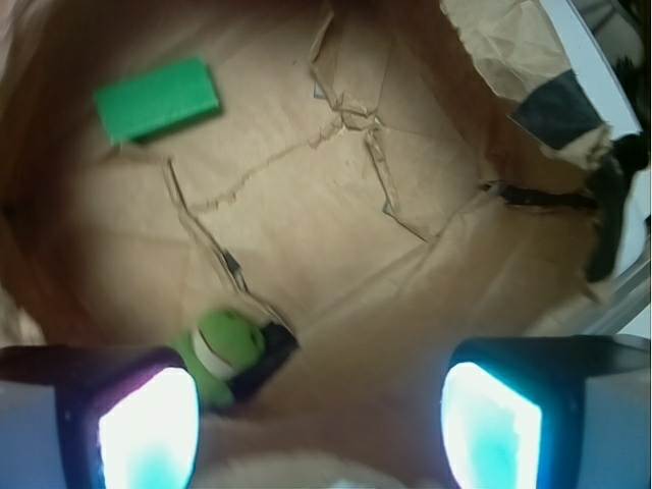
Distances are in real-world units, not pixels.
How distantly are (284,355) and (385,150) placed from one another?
0.136 m

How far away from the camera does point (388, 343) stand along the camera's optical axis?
205 mm

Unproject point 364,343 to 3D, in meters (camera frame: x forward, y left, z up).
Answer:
(0.206, -0.033, -0.058)

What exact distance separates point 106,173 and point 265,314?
0.413 feet

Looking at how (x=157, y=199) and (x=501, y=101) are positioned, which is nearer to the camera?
(x=501, y=101)

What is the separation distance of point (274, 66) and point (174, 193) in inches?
3.68

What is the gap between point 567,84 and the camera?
0.096 meters

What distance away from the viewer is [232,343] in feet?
0.567

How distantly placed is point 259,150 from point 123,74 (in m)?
0.091

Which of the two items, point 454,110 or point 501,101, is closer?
point 501,101

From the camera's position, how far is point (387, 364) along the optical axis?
0.669 ft

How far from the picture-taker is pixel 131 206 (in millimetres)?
195

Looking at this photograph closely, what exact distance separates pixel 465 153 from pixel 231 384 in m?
0.188

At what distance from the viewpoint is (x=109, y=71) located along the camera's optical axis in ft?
0.610

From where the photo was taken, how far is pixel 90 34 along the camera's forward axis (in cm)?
17.8

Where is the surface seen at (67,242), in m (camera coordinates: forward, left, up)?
(0.196, 0.147, 0.004)

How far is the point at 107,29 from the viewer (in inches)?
7.10

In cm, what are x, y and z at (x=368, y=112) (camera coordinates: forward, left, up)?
(19.5, -3.4, 8.0)

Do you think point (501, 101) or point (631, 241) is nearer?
point (501, 101)

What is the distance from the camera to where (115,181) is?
0.635ft

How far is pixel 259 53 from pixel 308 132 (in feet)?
0.176
